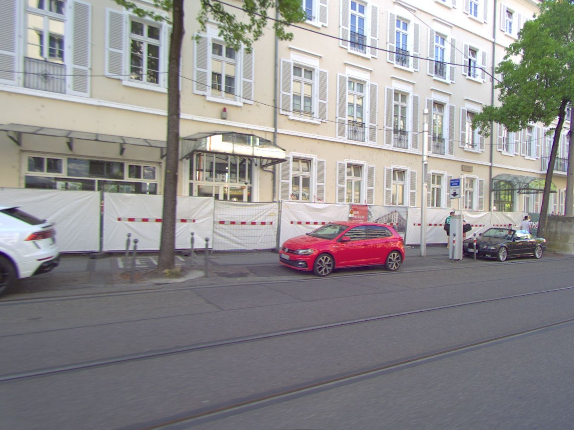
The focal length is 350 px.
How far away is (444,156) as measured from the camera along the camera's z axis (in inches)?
783

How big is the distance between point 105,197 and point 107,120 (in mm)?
2643

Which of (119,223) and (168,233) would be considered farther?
(119,223)

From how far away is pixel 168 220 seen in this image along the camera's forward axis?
8.83m

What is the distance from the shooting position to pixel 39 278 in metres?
7.94

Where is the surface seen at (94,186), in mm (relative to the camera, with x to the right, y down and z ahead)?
(-6331, -917, 12045)

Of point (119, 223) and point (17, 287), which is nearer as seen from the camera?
point (17, 287)

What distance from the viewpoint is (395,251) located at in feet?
35.7

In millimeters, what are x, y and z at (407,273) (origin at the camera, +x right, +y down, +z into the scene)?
(3263, 1539, 9422)

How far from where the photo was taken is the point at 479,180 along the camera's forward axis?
2130cm

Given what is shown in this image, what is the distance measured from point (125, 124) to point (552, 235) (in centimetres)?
2060

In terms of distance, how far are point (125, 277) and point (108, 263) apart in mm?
2213

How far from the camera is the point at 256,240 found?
44.8 feet

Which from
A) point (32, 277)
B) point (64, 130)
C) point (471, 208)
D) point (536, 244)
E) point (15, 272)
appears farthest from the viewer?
point (471, 208)

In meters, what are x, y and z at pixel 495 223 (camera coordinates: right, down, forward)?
(12.85, 0.48, 21.10)

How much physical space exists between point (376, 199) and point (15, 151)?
14192 millimetres

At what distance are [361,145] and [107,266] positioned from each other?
12.2 meters

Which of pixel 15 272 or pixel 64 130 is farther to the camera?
pixel 64 130

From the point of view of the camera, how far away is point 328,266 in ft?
32.1

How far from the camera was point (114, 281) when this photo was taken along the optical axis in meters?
7.84

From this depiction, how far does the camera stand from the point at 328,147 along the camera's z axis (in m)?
16.2

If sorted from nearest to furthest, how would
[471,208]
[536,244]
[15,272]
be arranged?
[15,272] < [536,244] < [471,208]

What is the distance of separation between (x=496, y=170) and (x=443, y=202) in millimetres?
5656
